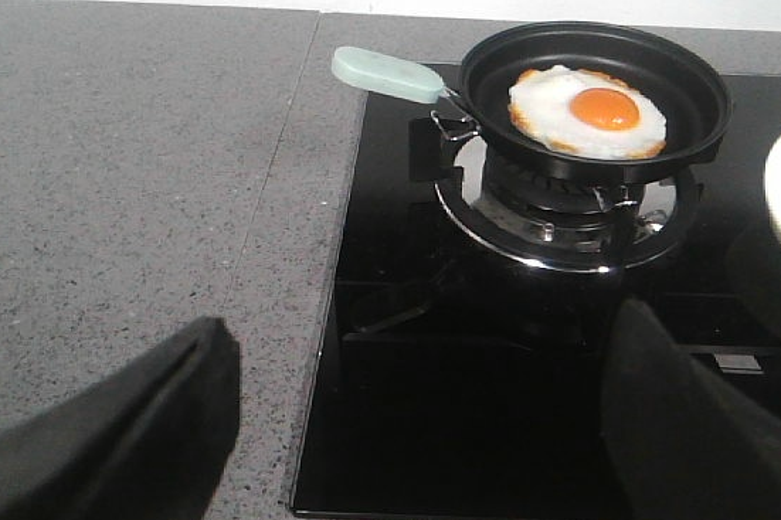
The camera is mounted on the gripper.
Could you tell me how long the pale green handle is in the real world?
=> The length of the pale green handle is about 6.5 centimetres.
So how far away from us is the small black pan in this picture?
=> By my estimate, the small black pan is 46.9 centimetres from the camera.
